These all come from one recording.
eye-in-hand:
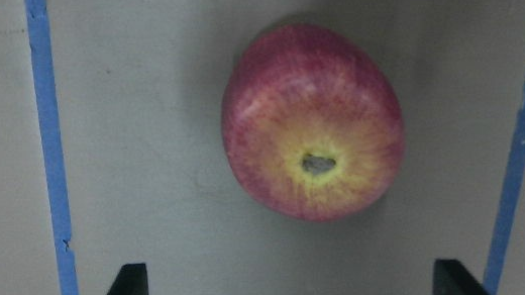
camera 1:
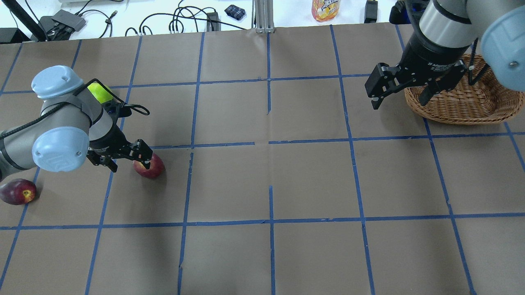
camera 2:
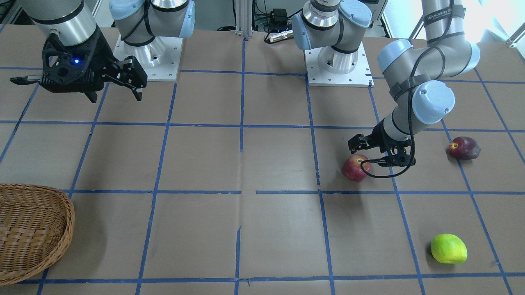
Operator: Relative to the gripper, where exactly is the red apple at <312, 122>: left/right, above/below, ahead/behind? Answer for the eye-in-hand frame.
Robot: Right 1.0 centimetres, then up 4.9 centimetres, then forward 1.4 centimetres.
